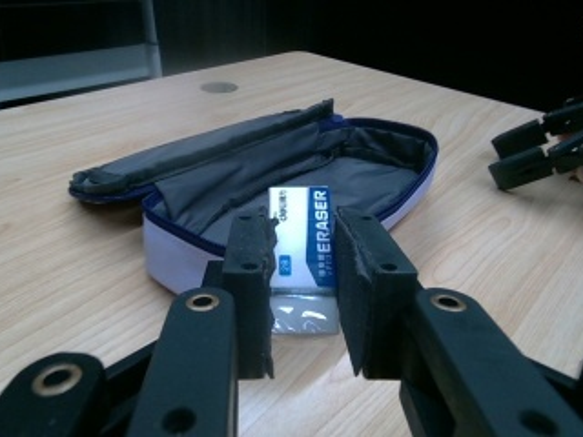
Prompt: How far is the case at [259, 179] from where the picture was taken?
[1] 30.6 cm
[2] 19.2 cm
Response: [1]

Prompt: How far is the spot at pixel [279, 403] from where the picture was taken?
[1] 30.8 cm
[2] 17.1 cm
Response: [2]

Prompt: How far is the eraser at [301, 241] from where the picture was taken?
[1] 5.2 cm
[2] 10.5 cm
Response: [2]

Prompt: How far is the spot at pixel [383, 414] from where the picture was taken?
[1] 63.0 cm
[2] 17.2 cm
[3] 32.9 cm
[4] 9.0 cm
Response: [2]

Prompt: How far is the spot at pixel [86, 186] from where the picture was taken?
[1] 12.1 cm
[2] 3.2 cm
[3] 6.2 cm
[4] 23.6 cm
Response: [4]

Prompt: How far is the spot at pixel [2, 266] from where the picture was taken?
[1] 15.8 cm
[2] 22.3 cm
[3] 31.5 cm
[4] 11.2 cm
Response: [2]

